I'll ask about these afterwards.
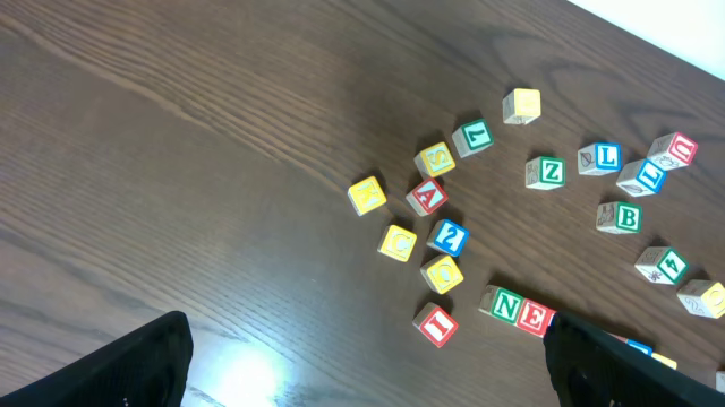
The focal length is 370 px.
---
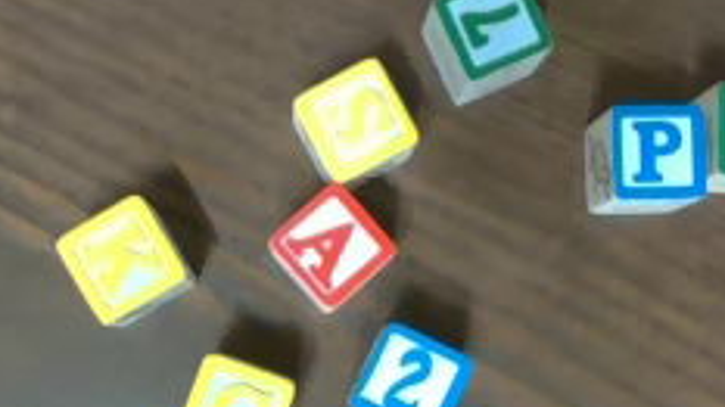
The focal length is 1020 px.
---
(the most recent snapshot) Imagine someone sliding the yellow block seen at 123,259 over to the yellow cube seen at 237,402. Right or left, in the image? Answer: right
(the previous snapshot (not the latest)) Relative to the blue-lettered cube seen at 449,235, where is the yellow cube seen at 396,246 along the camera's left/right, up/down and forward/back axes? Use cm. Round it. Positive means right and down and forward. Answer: (-5, +1, +0)
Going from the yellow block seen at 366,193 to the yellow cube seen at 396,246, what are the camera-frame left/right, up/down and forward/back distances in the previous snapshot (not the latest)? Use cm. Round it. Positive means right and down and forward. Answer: (+3, +5, +0)
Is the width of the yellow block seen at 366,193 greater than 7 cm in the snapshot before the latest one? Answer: No.
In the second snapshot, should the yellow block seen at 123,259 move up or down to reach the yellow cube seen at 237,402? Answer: down
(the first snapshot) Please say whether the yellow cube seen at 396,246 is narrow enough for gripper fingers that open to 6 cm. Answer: Yes.
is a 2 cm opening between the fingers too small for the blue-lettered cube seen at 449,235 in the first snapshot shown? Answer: Yes.
